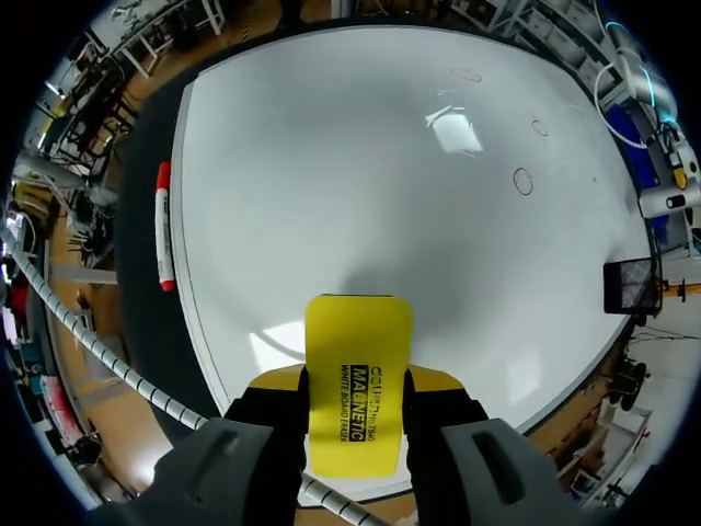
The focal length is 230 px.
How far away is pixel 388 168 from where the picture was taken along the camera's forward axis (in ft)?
0.589

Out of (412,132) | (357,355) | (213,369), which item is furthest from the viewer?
(412,132)

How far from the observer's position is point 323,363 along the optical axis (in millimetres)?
91

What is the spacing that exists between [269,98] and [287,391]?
0.263 meters

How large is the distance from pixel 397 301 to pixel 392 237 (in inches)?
3.38

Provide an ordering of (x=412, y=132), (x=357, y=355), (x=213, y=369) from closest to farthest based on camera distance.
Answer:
(x=357, y=355)
(x=213, y=369)
(x=412, y=132)

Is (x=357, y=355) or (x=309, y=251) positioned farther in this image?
(x=309, y=251)

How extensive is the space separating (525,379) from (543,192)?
20.1 cm

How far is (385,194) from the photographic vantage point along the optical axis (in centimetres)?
17.7

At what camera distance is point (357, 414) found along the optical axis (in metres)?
0.089

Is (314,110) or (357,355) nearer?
(357,355)

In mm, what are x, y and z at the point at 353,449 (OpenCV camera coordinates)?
(-1, 87, 86)

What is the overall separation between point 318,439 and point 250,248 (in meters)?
0.144

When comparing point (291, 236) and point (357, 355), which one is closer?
point (357, 355)

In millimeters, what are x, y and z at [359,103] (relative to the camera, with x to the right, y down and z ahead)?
(4, -162, 186)

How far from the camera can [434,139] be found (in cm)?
18.4

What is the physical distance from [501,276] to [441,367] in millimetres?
93

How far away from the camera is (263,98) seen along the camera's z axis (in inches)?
7.30

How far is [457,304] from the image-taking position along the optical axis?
170 mm

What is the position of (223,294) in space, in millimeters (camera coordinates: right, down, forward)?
(-108, 21, 166)

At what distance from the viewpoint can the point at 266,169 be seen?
0.177m

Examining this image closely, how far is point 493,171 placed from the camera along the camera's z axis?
18.3cm

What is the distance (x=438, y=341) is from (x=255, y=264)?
15.6 centimetres
